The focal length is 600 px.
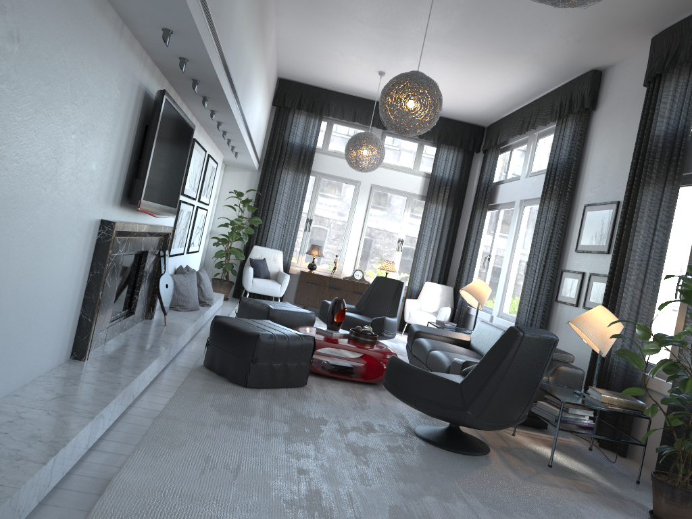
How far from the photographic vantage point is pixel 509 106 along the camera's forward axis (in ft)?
25.7

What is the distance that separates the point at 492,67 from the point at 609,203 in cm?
212

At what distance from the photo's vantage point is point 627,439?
3.72m

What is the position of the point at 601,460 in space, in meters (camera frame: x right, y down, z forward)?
(1.72, 1.51, 4.03)

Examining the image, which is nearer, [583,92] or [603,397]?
[603,397]

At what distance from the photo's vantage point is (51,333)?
2844 millimetres

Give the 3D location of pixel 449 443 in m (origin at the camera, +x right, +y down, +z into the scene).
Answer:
(0.61, 1.23, 3.54)

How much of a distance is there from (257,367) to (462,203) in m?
5.81

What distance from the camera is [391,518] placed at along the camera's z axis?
7.87 ft

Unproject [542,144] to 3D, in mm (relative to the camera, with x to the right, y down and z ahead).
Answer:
(2381, -1094, 7239)

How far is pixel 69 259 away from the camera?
9.43ft

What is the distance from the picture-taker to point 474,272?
830 centimetres

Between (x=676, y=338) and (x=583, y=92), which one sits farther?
(x=583, y=92)

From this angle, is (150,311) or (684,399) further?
(150,311)

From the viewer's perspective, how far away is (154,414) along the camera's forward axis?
10.1ft

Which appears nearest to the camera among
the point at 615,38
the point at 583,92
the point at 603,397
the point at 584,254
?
the point at 603,397

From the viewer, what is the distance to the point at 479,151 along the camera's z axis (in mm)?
9096

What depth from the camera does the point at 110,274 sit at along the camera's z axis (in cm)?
351

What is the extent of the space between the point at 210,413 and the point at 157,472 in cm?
87

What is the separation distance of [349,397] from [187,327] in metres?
1.48

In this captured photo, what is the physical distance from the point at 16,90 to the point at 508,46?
4899 millimetres

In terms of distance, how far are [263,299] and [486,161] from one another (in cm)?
382

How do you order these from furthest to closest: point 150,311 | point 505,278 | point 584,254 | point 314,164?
point 314,164 > point 505,278 > point 584,254 > point 150,311
